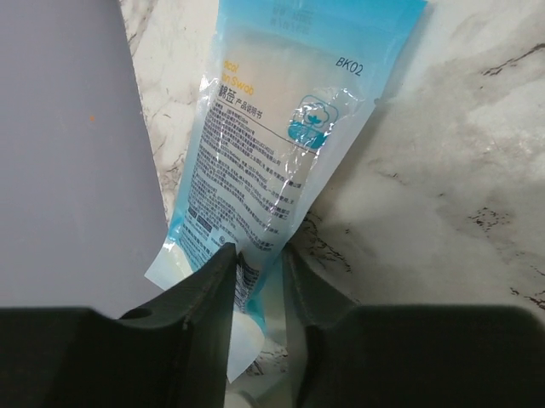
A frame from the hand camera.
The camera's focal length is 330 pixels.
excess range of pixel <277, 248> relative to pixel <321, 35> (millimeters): 25
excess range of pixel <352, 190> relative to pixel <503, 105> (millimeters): 38
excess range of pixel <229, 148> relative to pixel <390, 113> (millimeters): 29
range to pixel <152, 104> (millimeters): 220
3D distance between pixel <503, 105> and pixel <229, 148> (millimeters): 98
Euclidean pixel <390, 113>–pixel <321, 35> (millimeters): 36
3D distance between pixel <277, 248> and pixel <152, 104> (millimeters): 144
